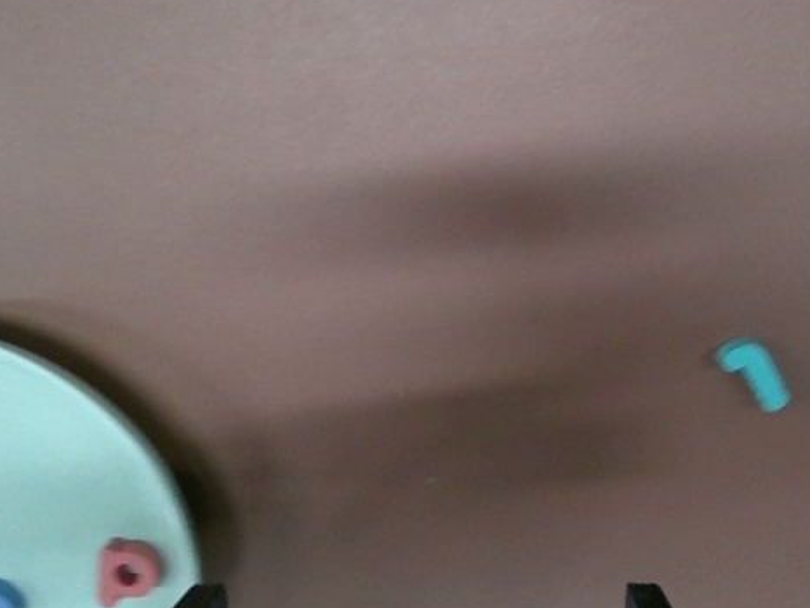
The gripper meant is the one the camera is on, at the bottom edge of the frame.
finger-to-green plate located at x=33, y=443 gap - 205 millimeters
